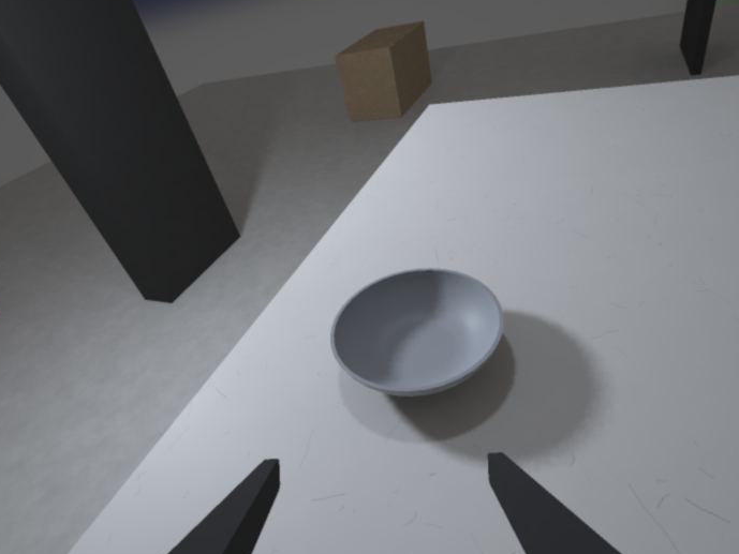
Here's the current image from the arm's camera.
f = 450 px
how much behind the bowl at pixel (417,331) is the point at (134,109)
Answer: 123 cm
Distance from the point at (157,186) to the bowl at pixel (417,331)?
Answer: 163 cm
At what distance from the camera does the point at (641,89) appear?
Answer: 70 cm
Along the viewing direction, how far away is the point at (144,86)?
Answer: 164 cm
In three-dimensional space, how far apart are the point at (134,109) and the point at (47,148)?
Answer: 31 cm
